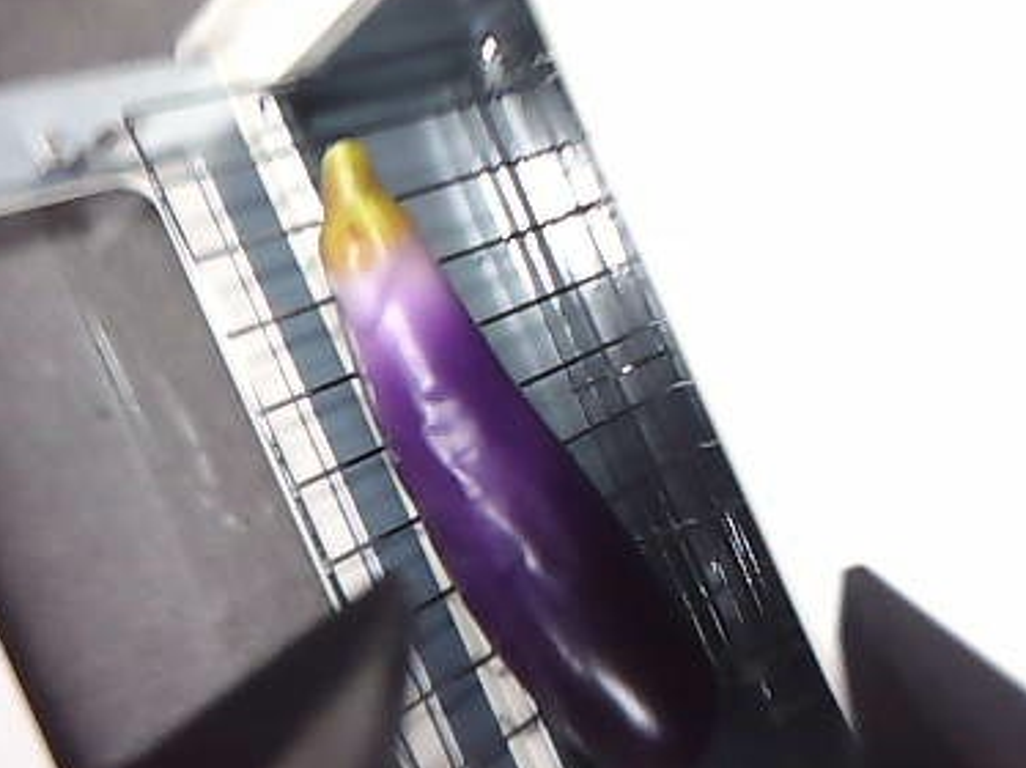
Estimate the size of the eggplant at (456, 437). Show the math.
Physical size ≈ 17.8 cm
Opposite edges: (321, 238), (681, 766)
Size in pixels = √((681 - 321)² + (766 - 238)²) = 639 px
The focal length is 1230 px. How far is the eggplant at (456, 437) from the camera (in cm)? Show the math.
Distance from the camera = focal length × physical size / size in pixels = 1230 × 17.8 / 639 = 34.3 cm
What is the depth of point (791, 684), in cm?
40.8
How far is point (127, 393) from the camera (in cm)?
39.6
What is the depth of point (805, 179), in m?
0.309
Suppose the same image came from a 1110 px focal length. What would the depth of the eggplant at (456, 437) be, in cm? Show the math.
Distance from the camera = focal length × physical size / size in pixels = 1110 × 17.8 / 639 = 30.9 cm
